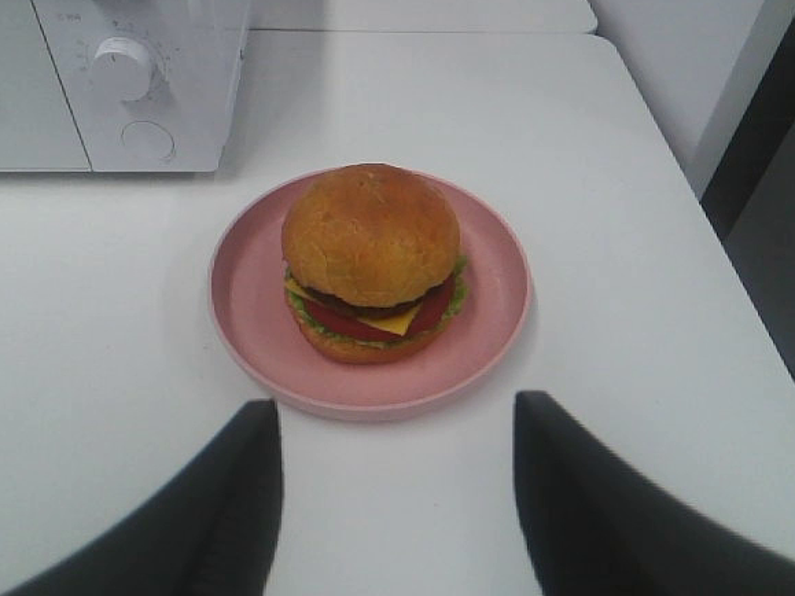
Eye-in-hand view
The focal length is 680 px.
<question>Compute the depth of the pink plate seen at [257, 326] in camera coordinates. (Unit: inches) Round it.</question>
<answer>17 inches</answer>
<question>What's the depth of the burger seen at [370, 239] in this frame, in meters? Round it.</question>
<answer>0.36 meters</answer>
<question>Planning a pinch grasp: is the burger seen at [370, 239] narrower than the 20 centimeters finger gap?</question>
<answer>Yep</answer>
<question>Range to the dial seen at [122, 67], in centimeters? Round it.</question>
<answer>43 centimeters</answer>
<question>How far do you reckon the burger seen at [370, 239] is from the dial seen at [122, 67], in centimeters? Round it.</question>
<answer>20 centimeters</answer>
